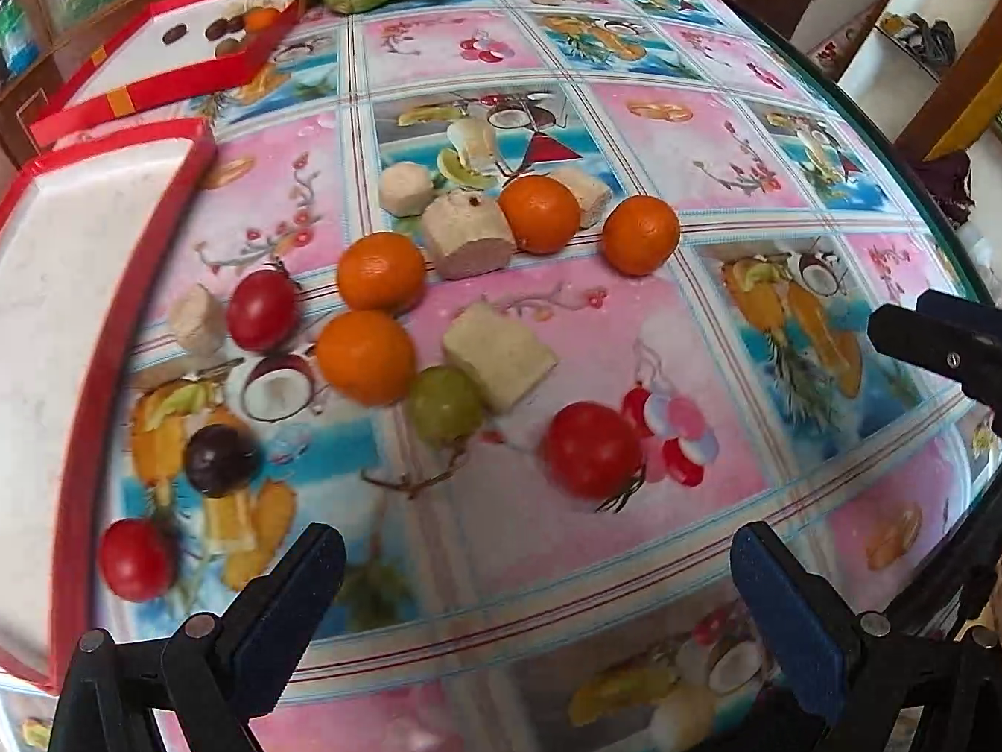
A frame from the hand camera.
Question: If the green grape at <446, 405> stays put and the dark plum is nudged so they touch, which way is the dark plum nudged, right or left, as the camera sees it?
Answer: right

Question: If a robot mixed up left and right and fetched what it thought was the right one of the green grape at <446, 405> and the dark plum in this image, which would it bring, the green grape at <446, 405> or the dark plum?
Answer: the dark plum

